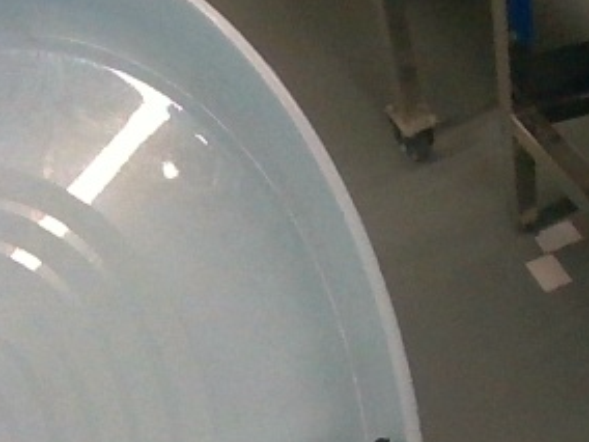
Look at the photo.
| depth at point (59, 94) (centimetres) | 13.7 |
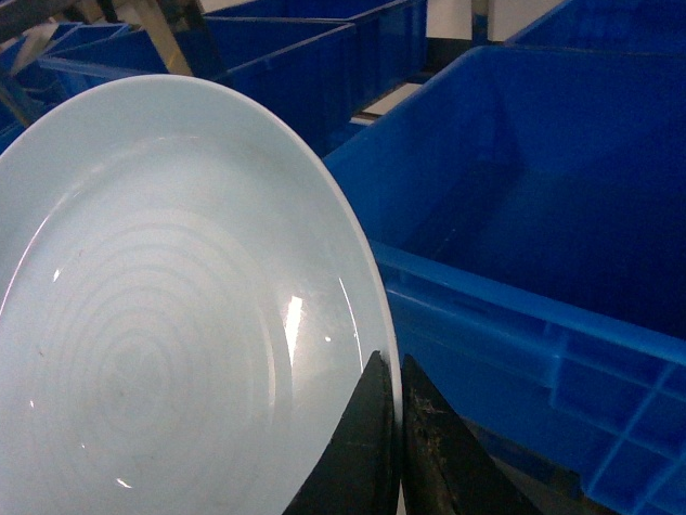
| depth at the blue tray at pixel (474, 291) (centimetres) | 23.0 |
